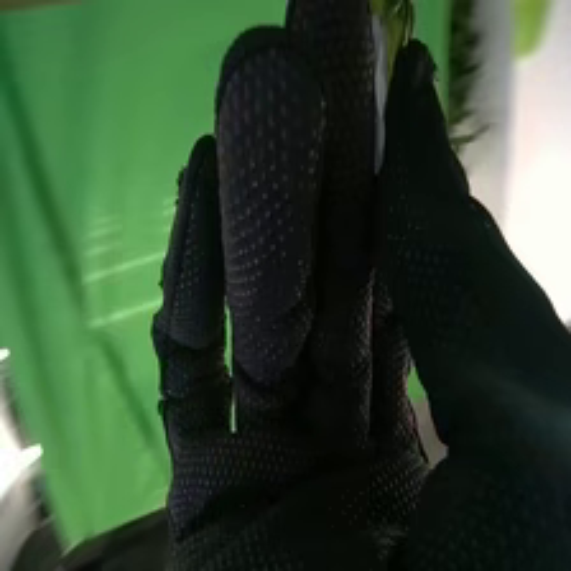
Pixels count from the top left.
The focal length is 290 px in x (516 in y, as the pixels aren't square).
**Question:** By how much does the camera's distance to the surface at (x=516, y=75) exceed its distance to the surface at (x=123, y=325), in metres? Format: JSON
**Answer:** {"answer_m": 1.25}

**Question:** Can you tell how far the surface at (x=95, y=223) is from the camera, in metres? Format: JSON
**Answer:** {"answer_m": 1.11}

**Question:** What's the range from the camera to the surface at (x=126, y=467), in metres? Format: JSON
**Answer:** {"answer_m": 1.30}

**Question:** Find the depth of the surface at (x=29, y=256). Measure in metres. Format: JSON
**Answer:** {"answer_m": 1.06}

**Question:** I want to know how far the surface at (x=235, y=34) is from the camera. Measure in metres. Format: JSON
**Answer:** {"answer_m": 1.11}

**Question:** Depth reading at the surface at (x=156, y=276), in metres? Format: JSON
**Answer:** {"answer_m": 1.21}

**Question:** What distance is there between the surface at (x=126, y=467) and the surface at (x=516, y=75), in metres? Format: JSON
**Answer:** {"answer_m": 3.28}

